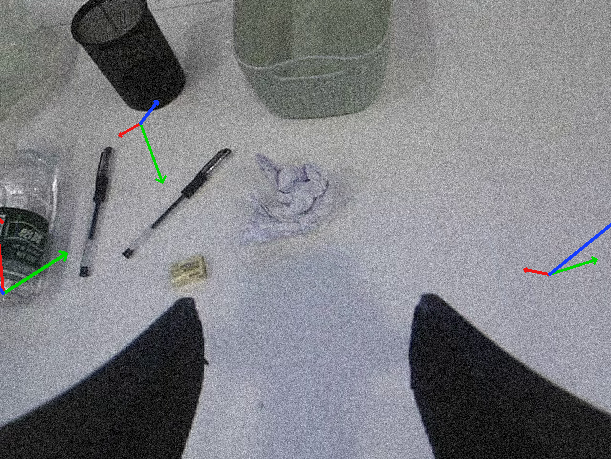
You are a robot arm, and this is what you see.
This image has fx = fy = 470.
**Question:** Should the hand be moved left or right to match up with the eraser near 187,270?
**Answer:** left

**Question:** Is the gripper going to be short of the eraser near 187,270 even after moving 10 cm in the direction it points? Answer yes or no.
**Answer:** yes

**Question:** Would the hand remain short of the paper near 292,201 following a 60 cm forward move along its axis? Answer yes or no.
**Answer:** no

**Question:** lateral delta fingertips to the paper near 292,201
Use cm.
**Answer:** left by 0.4 cm

